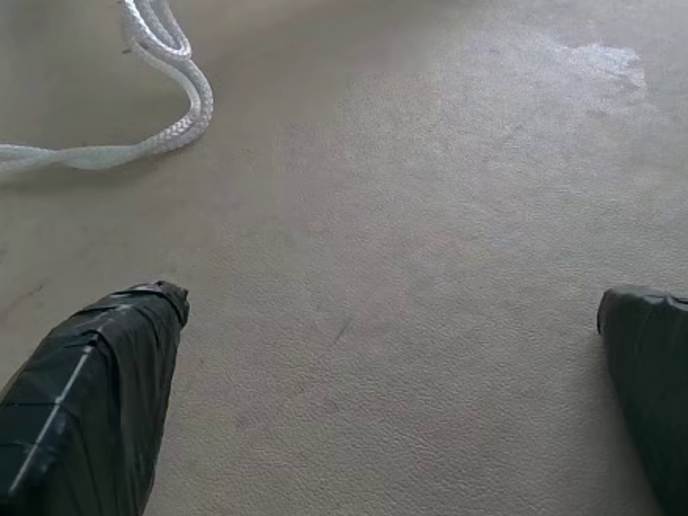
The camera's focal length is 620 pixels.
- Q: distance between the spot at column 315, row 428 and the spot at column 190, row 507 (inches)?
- 0.9 in
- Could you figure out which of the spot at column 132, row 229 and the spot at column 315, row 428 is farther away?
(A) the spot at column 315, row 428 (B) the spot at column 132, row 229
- (B) the spot at column 132, row 229
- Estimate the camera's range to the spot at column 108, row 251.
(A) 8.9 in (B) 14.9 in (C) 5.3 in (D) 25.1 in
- (C) 5.3 in
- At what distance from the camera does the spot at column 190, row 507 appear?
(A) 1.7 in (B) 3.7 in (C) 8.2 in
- (B) 3.7 in
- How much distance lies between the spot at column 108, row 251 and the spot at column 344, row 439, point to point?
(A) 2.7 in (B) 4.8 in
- (A) 2.7 in
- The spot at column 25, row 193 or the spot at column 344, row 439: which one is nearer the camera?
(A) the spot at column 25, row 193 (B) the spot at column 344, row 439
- (B) the spot at column 344, row 439
